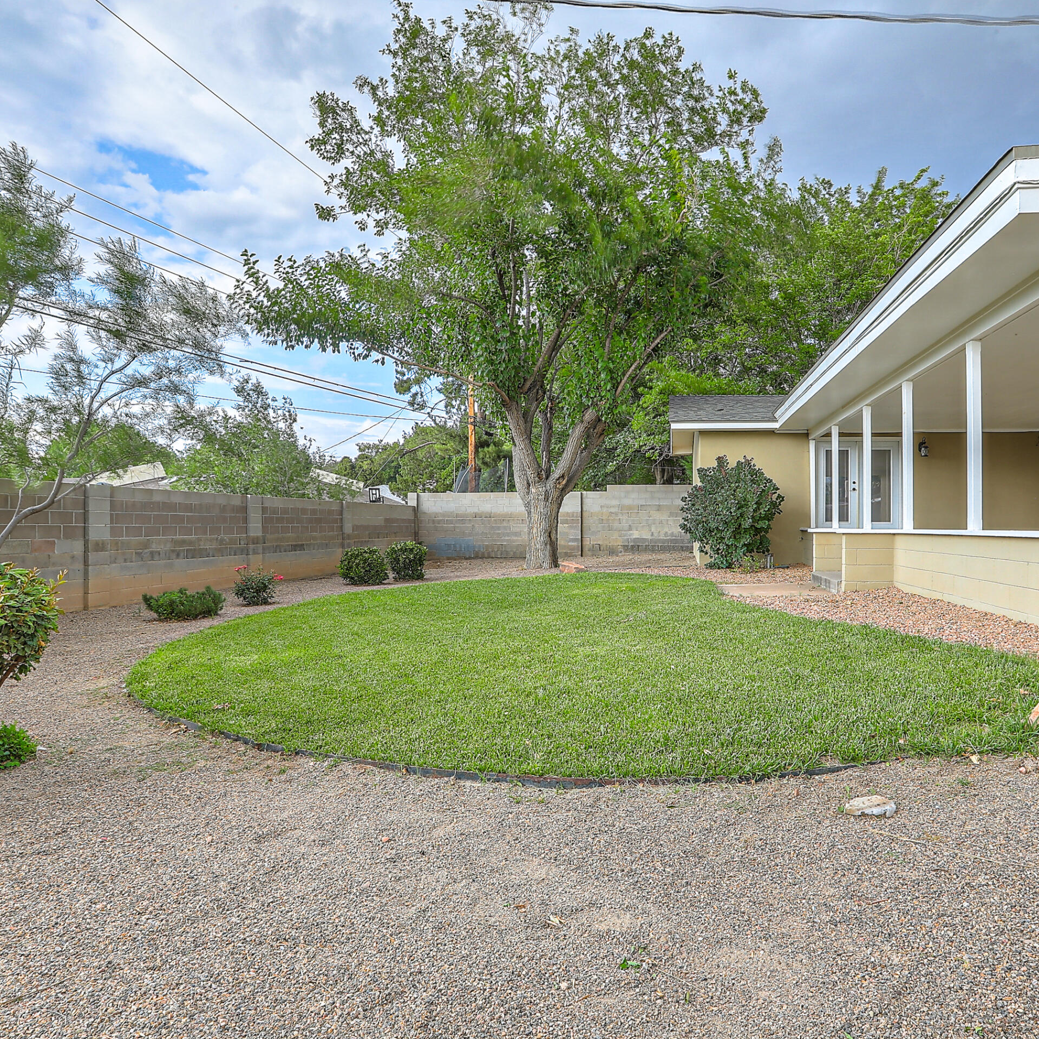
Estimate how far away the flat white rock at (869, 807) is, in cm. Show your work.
Opposite edges: (843, 807), (896, 807)
Real size ≈ 20.8 cm
Size in pixels = 896 - 843 = 53 px
Focal length ≈ 730 px
Depth = focal length * real size / size in pixels = 730 * 20.8 / 53 = 286.5 cm
